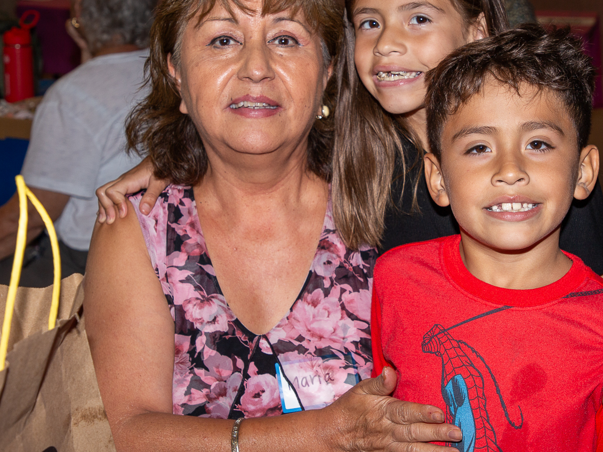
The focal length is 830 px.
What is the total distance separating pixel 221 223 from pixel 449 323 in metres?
0.50

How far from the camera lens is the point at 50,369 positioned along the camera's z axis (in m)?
0.88

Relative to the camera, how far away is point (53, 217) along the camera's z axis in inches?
102

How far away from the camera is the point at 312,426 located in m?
1.18

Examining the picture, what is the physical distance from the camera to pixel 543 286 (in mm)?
1154

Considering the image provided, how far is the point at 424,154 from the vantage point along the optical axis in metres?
1.56

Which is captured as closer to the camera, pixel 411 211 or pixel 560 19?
pixel 411 211

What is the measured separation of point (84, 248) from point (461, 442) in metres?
1.75

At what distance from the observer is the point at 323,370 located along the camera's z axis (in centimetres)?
141

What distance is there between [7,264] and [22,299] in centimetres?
182

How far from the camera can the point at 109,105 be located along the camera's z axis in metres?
2.52

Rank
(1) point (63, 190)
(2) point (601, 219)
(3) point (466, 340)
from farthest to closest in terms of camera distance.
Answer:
(1) point (63, 190) → (2) point (601, 219) → (3) point (466, 340)

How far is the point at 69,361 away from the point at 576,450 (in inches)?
26.0

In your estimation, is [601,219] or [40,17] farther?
[40,17]

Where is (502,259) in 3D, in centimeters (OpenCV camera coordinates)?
(29, 5, 118)

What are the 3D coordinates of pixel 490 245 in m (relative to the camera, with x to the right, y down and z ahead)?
(0.26, 0.03, 1.14)

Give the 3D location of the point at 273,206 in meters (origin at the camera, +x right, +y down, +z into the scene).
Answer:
(-0.05, -0.04, 1.52)

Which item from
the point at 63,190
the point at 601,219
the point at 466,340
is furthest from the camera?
the point at 63,190

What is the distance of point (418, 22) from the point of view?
5.22ft

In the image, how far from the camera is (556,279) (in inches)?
45.9

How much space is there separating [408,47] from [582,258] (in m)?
0.51

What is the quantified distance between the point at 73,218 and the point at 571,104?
178 cm

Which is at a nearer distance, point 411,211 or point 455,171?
point 455,171
